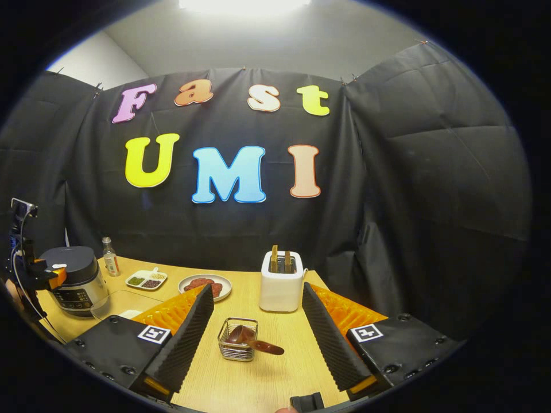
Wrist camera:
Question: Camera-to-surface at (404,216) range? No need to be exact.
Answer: 642 mm.

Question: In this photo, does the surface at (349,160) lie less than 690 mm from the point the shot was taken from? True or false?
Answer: False.

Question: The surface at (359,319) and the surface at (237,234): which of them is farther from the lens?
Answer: The surface at (237,234).

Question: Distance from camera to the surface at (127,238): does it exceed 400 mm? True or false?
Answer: True.

